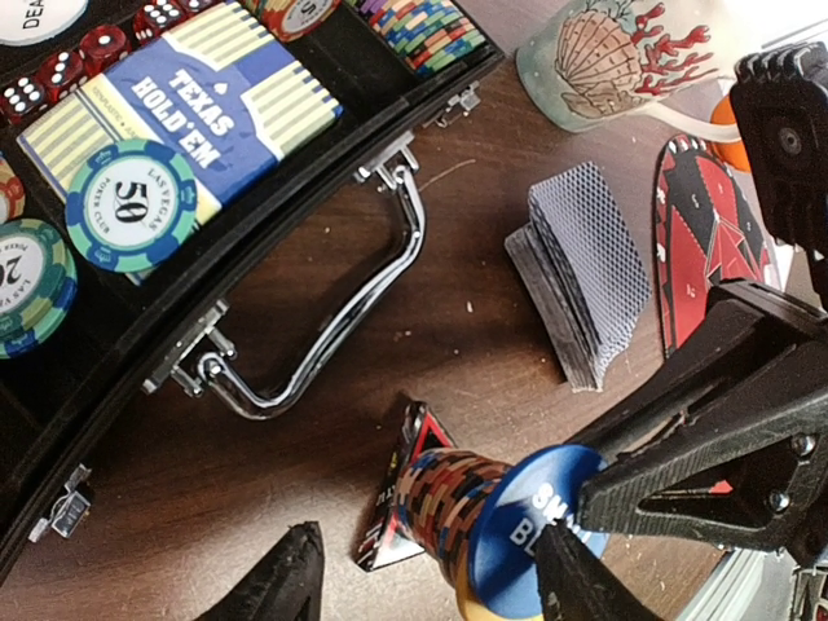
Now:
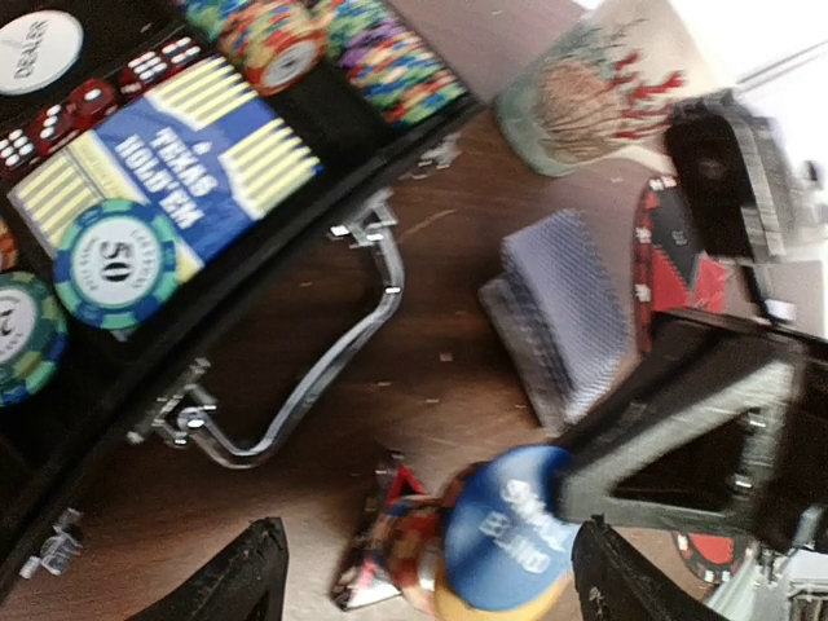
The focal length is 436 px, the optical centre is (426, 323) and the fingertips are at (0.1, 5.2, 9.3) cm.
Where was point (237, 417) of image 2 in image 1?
[256, 365]
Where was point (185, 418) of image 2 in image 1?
[204, 364]
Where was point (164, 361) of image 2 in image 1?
[183, 302]
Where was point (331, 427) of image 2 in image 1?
[354, 377]
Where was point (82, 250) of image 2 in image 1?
[95, 191]
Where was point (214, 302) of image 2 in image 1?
[235, 240]
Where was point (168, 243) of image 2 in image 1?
[188, 182]
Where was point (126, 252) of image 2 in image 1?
[142, 192]
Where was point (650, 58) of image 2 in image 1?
[674, 12]
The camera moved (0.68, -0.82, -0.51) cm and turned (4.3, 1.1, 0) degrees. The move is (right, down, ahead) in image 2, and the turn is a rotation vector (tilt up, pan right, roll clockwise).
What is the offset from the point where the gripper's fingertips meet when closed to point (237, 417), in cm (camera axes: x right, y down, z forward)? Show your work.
Match in image 1: (256, 365)
Lens distortion: too large to triangulate
Depth by eye ≈ 14.3 cm
Right of the camera ≈ -6.7 cm
Down from the camera ≈ 3.4 cm
From the fingertips = (right, down, depth) - fingertips = (-6.7, 3.4, 14.3) - (0.1, 5.2, 9.3) = (-6.8, -1.8, 5.0) cm
Between the fingers? no
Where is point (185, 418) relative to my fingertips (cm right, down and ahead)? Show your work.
Match in image 1: (204, 364)
Lens distortion: too large to triangulate
Depth by eye ≈ 11.1 cm
Right of the camera ≈ -7.0 cm
Down from the camera ≈ 2.8 cm
From the fingertips = (right, down, depth) - fingertips = (-7.0, 2.8, 11.1) - (0.1, 5.2, 9.3) = (-7.1, -2.4, 1.8) cm
Between the fingers? no
